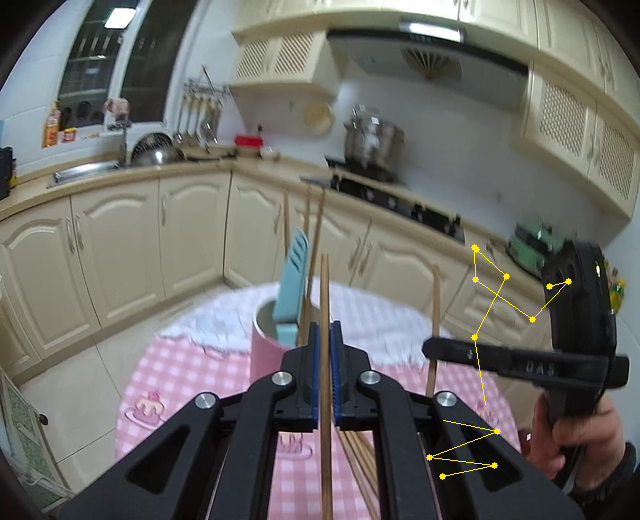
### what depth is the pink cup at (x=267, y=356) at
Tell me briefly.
Approximately 21.3 centimetres.

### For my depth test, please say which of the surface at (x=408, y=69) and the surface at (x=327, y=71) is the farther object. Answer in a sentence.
The surface at (x=327, y=71) is more distant.

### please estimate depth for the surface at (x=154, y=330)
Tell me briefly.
Maybe 104.3 centimetres.

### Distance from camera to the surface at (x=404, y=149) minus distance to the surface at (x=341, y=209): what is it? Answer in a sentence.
It's 29.5 centimetres farther away.

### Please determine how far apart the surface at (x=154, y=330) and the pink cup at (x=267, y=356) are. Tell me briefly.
Estimated: 120.1 centimetres.

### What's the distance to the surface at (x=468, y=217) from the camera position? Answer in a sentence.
It's about 117.7 centimetres away.

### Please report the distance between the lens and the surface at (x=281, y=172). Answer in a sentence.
That's 118.4 centimetres.

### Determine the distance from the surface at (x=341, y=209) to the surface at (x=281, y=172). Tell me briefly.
About 44.9 centimetres.

